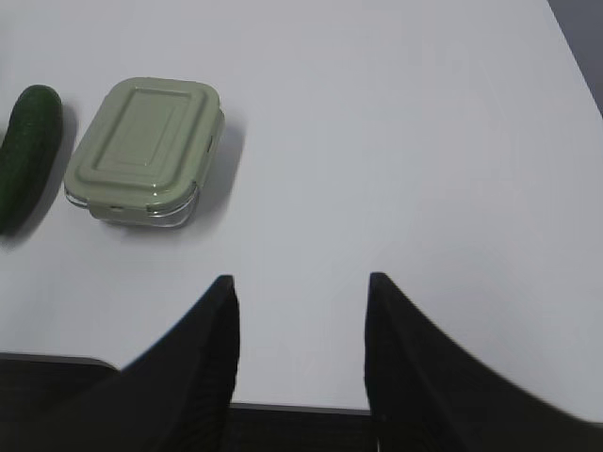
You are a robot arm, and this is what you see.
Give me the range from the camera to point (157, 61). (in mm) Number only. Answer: 510
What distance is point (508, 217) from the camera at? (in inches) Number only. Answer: 15.6
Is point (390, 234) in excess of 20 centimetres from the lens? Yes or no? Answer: Yes.
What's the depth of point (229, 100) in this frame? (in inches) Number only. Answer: 18.8
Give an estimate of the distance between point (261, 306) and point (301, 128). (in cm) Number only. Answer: 18.8
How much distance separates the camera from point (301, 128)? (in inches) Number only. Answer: 17.9
